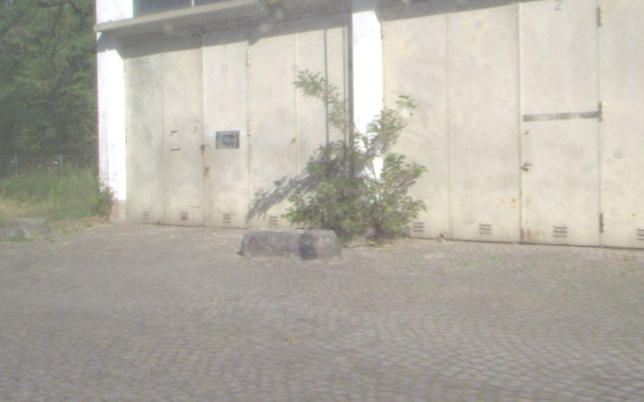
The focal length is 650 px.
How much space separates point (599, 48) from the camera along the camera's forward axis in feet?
27.6

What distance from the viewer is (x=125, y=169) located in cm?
1360

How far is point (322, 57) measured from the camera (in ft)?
35.6

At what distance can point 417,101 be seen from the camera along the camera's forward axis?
32.4 feet

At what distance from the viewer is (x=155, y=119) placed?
13032 millimetres

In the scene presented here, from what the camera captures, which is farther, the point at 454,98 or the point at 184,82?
the point at 184,82

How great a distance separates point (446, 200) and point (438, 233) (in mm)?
506

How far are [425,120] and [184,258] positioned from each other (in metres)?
4.06

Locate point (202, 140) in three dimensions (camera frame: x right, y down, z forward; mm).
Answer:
(-2264, -1114, 12391)

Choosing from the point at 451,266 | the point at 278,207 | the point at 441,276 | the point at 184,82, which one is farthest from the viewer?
the point at 184,82

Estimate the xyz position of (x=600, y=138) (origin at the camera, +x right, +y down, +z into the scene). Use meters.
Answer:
(3.72, -0.80, 8.50)

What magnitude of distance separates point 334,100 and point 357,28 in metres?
1.21

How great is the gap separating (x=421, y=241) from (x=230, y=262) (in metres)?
3.11

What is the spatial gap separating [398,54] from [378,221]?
253 cm

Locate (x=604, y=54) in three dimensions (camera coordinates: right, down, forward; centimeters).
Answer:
(375, -187, 840)

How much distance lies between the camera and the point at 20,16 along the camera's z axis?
17091mm

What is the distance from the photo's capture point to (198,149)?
1243 centimetres

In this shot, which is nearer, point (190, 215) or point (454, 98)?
point (454, 98)

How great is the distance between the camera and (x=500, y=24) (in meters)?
9.15

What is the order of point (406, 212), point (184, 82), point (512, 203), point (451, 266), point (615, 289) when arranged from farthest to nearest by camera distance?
point (184, 82), point (406, 212), point (512, 203), point (451, 266), point (615, 289)

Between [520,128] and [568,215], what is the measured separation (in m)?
1.34

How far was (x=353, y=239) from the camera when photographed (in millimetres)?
9976

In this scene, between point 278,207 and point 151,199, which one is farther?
point 151,199
